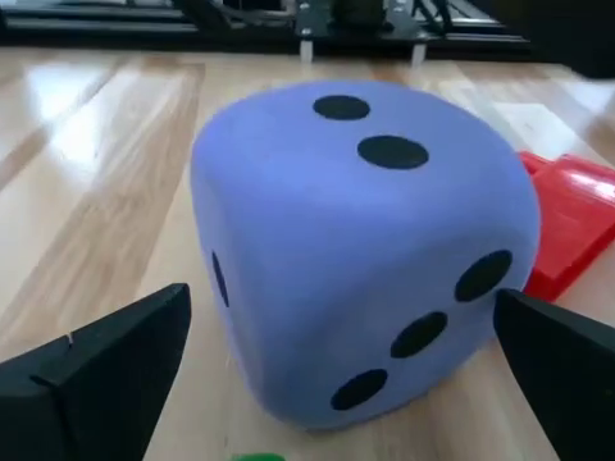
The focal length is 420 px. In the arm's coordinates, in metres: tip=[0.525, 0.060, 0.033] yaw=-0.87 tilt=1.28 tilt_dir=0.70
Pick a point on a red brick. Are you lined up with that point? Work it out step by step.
Red brick: at (581, 211)
Going straight down, the gripper lands at: (346, 303)
Offset right in the image ≈ 0.103 m
Offset up in the image ≈ 0.066 m
Image right, in the arm's axes = (cos(yaw), sin(yaw)) = (cos(-0.87), sin(-0.87)) = (0.645, -0.764)
Image up, in the arm's axes = (-sin(yaw), cos(yaw)) = (0.764, 0.645)
Move = offset right · image right + offset up · image up = 0.103 · (0.645, -0.764) + 0.066 · (0.764, 0.645) = (0.117, -0.036) m
Target = tip + move = (0.525, 0.060) + (0.117, -0.036) = (0.642, 0.024) m
Length of the move = √(0.117² + (-0.036)²) = 0.122 m
Lined up (within 0.02 m)? 0.122 ≥ 0.02, so no
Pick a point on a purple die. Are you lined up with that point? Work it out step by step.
Purple die: at (356, 243)
Going straight down, the gripper lands at: (346, 303)
Offset right in the image ≈ -0.001 m
Offset up in the image ≈ -0.014 m (measured parallel to the ground, though from here the point appears above the landing spot)
Image right, in the arm's axes = (cos(yaw), sin(yaw)) = (cos(-0.87), sin(-0.87)) = (0.645, -0.764)
Image up, in the arm's axes = (-sin(yaw), cos(yaw)) = (0.764, 0.645)
Move = offset right · image right + offset up · image up = -0.001 · (0.645, -0.764) + (-0.014) · (0.764, 0.645) = (-0.011, -0.008) m
Target = tip + move = (0.525, 0.060) + (-0.011, -0.008) = (0.514, 0.052) m
Length of the move = √((-0.011)² + (-0.008)²) = 0.014 m
Lined up (within 0.02 m)? 0.014 < 0.02, so yes
